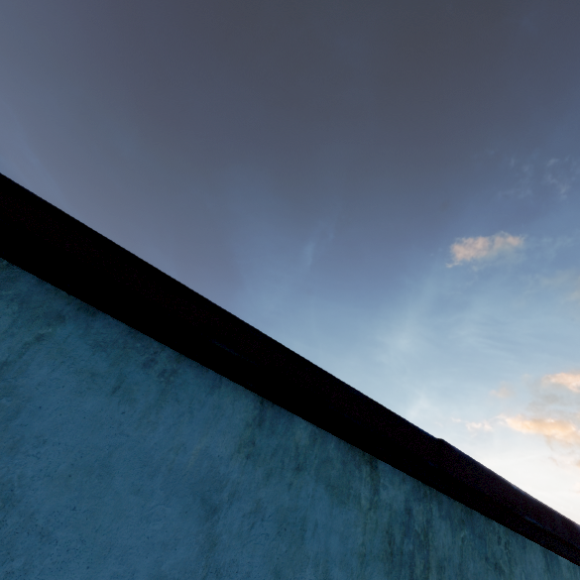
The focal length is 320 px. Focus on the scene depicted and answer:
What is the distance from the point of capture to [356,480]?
168cm

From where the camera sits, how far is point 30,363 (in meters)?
1.16

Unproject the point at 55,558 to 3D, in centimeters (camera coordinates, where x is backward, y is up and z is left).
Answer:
(-101, -85, 74)

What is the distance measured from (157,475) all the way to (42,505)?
35 centimetres

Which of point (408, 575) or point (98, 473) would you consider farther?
point (408, 575)

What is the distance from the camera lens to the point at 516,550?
2126 mm

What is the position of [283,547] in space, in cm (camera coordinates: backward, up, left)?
(-137, -111, 3)

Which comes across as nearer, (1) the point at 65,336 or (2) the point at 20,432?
(2) the point at 20,432

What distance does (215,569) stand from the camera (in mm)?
1212

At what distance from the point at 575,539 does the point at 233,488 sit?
2.85m

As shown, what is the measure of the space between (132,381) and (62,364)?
25 centimetres

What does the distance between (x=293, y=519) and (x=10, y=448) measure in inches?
44.7

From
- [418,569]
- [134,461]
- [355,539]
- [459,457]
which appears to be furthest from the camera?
[459,457]

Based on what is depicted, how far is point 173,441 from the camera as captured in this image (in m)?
1.30

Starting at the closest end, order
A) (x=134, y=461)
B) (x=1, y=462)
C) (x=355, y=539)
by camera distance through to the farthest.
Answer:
(x=1, y=462) → (x=134, y=461) → (x=355, y=539)

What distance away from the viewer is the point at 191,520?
48.5 inches

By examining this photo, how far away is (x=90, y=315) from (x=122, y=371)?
26 cm

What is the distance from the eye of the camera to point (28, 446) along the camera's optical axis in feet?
3.51

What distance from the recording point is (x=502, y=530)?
213cm

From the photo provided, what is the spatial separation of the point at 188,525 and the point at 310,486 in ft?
1.91

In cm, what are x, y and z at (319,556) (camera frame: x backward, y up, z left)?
(-143, -121, -14)

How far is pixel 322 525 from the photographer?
149 cm

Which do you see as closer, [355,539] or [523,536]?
[355,539]
